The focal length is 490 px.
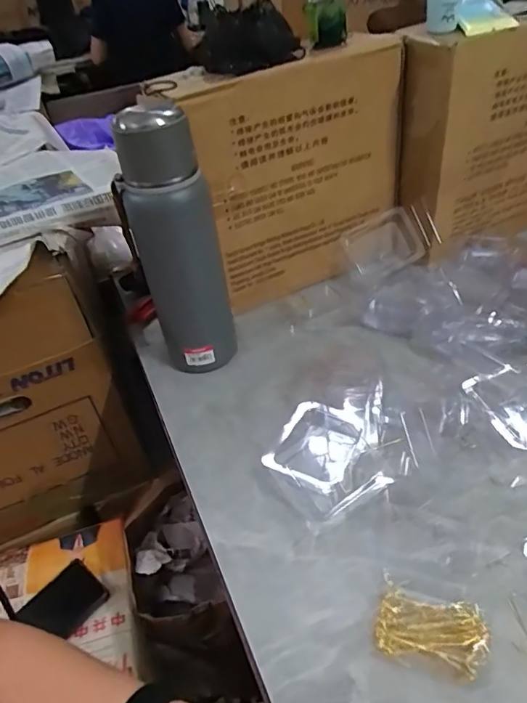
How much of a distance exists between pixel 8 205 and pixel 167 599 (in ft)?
1.865

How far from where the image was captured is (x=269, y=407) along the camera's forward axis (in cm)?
52.9

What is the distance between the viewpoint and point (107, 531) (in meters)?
0.739

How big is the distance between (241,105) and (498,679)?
0.530 m

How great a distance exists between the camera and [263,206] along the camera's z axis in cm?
58.7

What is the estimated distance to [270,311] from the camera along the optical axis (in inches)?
26.30

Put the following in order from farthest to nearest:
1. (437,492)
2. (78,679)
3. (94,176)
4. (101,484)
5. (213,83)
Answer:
(101,484)
(94,176)
(213,83)
(437,492)
(78,679)

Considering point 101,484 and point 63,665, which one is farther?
point 101,484

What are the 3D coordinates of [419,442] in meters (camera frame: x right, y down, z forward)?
(0.144, 0.084, 0.457)

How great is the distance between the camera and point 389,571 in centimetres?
37.2

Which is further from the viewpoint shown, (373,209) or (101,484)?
(101,484)

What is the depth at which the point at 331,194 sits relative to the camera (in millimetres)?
625

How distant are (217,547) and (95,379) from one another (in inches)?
15.31

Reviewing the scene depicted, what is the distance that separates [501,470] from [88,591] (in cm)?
55.0

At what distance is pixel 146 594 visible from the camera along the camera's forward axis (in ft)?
2.406

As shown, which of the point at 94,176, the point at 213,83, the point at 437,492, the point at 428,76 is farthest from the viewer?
the point at 94,176

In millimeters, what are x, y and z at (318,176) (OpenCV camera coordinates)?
(67, -214, 601)

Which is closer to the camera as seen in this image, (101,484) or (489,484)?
(489,484)

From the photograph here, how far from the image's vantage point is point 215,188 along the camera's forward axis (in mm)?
538

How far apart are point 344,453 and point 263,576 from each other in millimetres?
129

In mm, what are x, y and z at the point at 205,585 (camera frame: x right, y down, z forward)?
(-87, 355, 746)

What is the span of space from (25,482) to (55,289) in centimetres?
34.3

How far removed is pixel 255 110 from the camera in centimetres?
51.7
